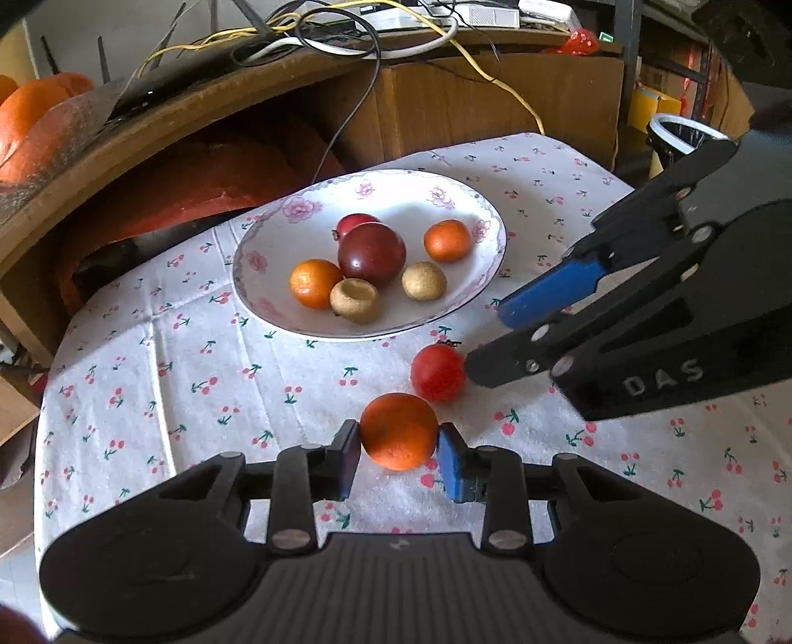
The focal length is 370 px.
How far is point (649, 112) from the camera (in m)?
0.644
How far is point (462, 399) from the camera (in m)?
0.187
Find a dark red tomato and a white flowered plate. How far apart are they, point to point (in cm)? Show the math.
Dark red tomato: at (438, 365), depth ≈ 17.6 cm
White flowered plate: at (292, 229), depth ≈ 27.0 cm
Offset in the image plane ≈ 14.2 cm
Depth offset = 27.0 - 17.6 = 9.4 cm
Total distance = sqrt(offset in the image plane^2 + depth offset^2) = sqrt(14.2^2 + 9.4^2) = 17.0 cm
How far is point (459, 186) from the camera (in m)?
0.258
